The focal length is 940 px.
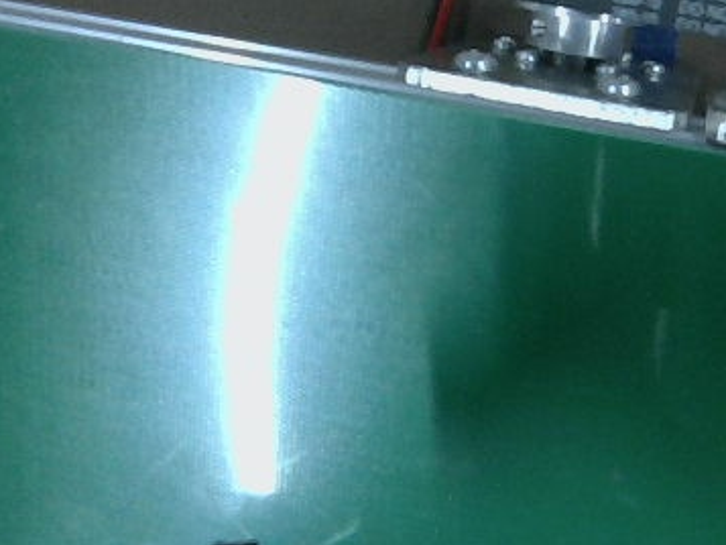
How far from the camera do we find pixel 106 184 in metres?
0.179

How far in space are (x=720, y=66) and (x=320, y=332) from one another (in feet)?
0.348

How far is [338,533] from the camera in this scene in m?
0.185

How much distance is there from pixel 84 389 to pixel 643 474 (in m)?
0.109

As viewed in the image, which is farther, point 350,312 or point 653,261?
point 350,312

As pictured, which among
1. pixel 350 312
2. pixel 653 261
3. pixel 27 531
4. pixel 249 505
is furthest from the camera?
pixel 27 531

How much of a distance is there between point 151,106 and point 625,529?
112 mm

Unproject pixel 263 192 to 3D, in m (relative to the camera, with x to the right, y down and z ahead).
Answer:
(-0.017, -0.014, 0.168)

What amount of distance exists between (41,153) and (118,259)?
0.024 metres

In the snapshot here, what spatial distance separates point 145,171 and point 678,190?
94mm

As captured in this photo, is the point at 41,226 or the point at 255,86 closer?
the point at 255,86

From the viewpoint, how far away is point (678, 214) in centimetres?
14.4

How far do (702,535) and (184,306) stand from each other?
0.102 meters

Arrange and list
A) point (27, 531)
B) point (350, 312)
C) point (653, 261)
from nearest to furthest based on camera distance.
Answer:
point (653, 261) → point (350, 312) → point (27, 531)

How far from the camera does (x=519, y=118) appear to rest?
0.482 ft

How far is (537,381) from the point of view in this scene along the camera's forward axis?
0.530 feet

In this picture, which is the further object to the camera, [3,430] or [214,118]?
[3,430]

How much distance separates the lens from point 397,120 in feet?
0.509

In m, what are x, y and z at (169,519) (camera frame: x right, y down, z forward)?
(-0.038, 0.049, 0.198)

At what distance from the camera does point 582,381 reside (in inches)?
6.24

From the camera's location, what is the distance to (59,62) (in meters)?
0.174

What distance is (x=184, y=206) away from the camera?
0.574 ft

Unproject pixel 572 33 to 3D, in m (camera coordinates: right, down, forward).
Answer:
(0.039, -0.045, 0.171)
